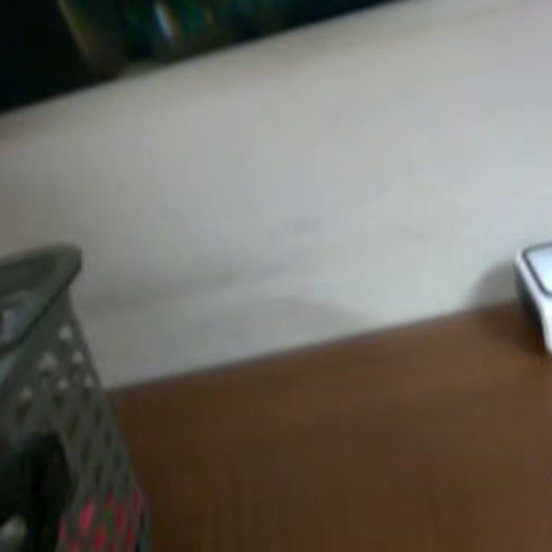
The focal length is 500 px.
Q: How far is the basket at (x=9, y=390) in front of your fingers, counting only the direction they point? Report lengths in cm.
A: 14.6 centimetres.
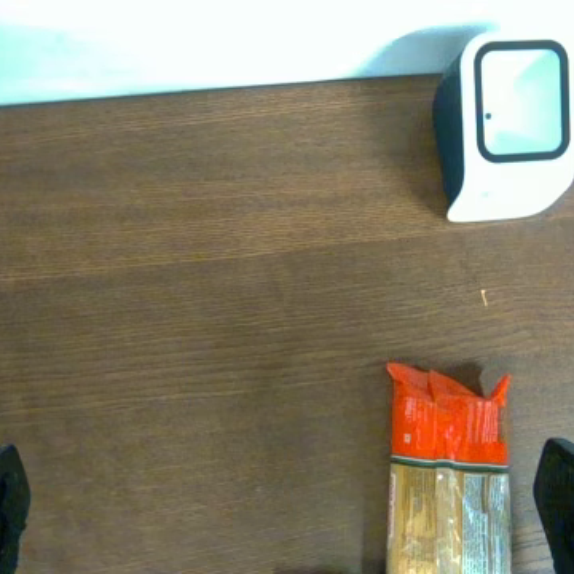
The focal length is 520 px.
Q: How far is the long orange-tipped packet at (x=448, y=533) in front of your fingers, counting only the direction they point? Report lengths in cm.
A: 16.7 centimetres.
